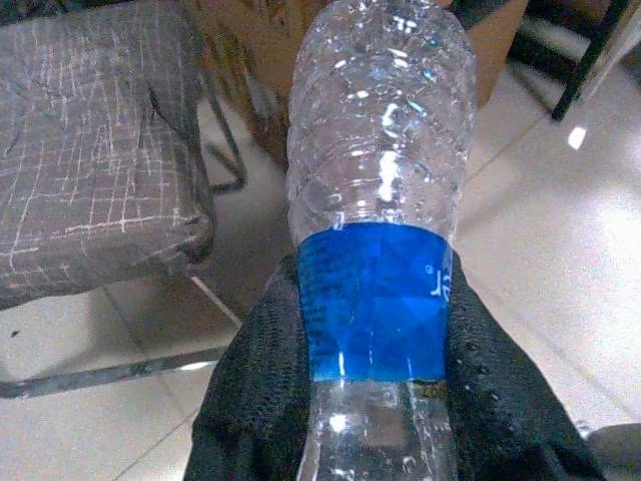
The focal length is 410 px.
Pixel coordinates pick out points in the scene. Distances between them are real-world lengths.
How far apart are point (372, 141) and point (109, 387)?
0.734 m

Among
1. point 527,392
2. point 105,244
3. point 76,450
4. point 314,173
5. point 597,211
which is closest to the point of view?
point 527,392

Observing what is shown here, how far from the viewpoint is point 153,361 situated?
67.8cm

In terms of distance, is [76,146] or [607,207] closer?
[76,146]

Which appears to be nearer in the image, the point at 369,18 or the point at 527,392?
the point at 527,392

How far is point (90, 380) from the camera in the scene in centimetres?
67.1

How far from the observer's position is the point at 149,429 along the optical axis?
2.094 ft

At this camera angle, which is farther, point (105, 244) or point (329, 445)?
point (105, 244)

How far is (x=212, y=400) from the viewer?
6.3cm

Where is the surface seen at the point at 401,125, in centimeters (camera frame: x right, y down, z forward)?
(1.6, -2.4, 8.2)

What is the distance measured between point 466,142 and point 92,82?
0.450m

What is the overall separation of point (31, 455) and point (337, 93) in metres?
0.787

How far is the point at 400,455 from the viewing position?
6.6 centimetres

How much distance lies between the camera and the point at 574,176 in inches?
32.49

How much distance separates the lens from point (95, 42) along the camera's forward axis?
18.00 inches

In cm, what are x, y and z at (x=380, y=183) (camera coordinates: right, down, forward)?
(1.1, -1.1, 7.6)

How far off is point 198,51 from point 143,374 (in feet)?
1.654

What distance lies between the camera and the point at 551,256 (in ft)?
2.449

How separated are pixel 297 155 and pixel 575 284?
0.780 metres

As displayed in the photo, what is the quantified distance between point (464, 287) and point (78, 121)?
430mm

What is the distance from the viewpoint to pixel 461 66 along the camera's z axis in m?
0.092

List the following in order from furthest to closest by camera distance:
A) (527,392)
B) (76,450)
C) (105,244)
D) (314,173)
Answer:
(76,450) > (105,244) > (314,173) > (527,392)

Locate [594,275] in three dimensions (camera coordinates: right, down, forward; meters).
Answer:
(0.487, 0.056, 0.724)
